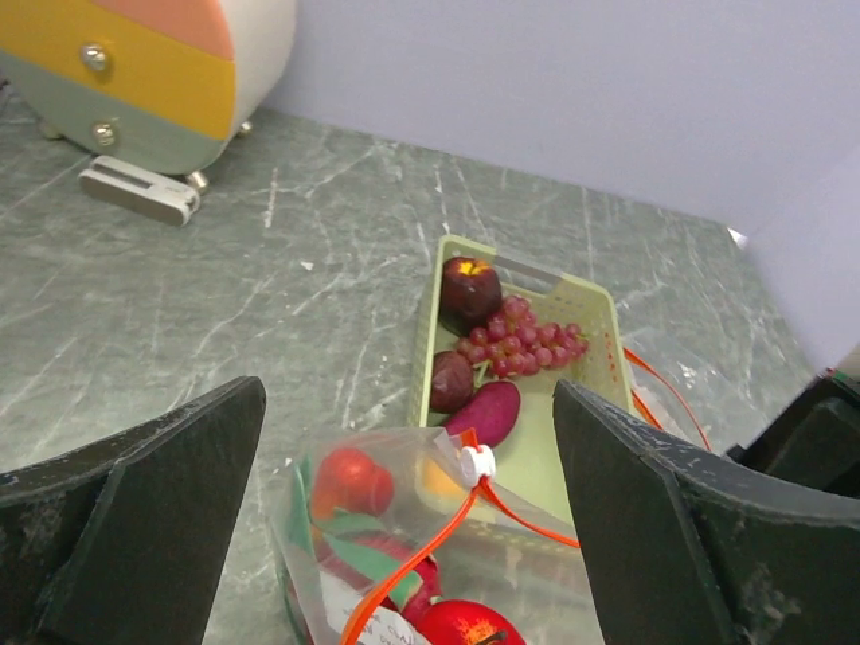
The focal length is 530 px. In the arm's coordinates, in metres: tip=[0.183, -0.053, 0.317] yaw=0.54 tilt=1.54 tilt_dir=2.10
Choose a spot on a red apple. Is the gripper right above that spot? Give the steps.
Red apple: at (452, 621)
Spot straight below the gripper: (274, 600)
Error right in the picture ≈ 0.082 m
Error up in the picture ≈ -0.026 m
Picture right, in the arm's axes = (cos(yaw), sin(yaw)) = (cos(0.54), sin(0.54)) = (0.858, 0.514)
Picture up, in the arm's axes = (-sin(yaw), cos(yaw)) = (-0.514, 0.858)
Move = error right × picture right + error up × picture up = 0.082 × (0.858, 0.514) + (-0.026) × (-0.514, 0.858) = (0.084, 0.020) m
Target = tip + move = (0.183, -0.053) + (0.084, 0.020) = (0.267, -0.033) m
Distance to move = √(0.084² + 0.020²) = 0.086 m
Lined up (within 0.02 m)? 0.086 ≥ 0.02, so no
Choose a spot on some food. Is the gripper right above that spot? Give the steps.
Food: at (452, 386)
Spot straight below the gripper: (274, 600)
Error right in the picture ≈ 0.119 m
Error up in the picture ≈ 0.178 m
Picture right, in the arm's axes = (cos(yaw), sin(yaw)) = (cos(0.54), sin(0.54)) = (0.858, 0.514)
Picture up, in the arm's axes = (-sin(yaw), cos(yaw)) = (-0.514, 0.858)
Move = error right × picture right + error up × picture up = 0.119 × (0.858, 0.514) + 0.178 × (-0.514, 0.858) = (0.011, 0.214) m
Target = tip + move = (0.183, -0.053) + (0.011, 0.214) = (0.194, 0.161) m
Distance to move = √(0.011² + 0.214²) = 0.214 m
Lined up (within 0.02 m)? 0.214 ≥ 0.02, so no
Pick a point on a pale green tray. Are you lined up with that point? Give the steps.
Pale green tray: at (530, 473)
Spot straight below the gripper: (274, 600)
Error right in the picture ≈ 0.220 m
Error up in the picture ≈ 0.129 m
Picture right, in the arm's axes = (cos(yaw), sin(yaw)) = (cos(0.54), sin(0.54)) = (0.858, 0.514)
Picture up, in the arm's axes = (-sin(yaw), cos(yaw)) = (-0.514, 0.858)
Move = error right × picture right + error up × picture up = 0.220 × (0.858, 0.514) + 0.129 × (-0.514, 0.858) = (0.122, 0.224) m
Target = tip + move = (0.183, -0.053) + (0.122, 0.224) = (0.305, 0.171) m
Distance to move = √(0.122² + 0.224²) = 0.255 m
Lined up (within 0.02 m)? 0.255 ≥ 0.02, so no
